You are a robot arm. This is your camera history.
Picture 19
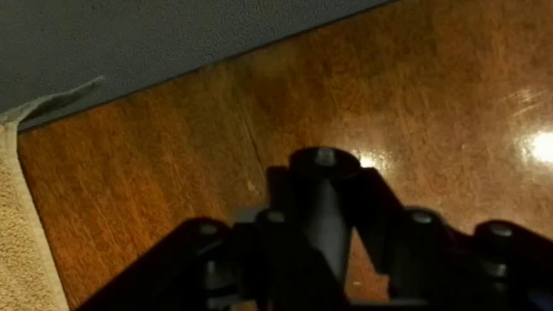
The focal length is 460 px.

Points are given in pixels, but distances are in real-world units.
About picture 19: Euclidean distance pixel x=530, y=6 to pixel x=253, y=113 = 142 mm
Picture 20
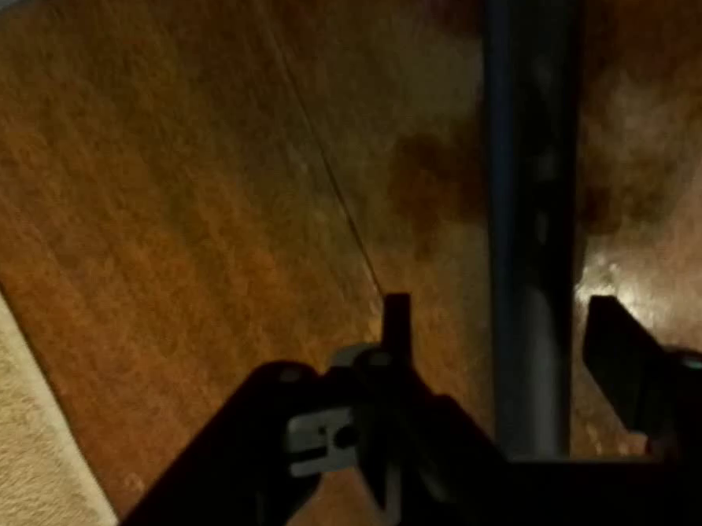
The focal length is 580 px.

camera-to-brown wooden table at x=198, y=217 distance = 204 mm
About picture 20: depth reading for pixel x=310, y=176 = 188 mm
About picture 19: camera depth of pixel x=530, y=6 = 230 mm
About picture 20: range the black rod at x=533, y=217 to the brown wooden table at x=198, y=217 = 114 mm
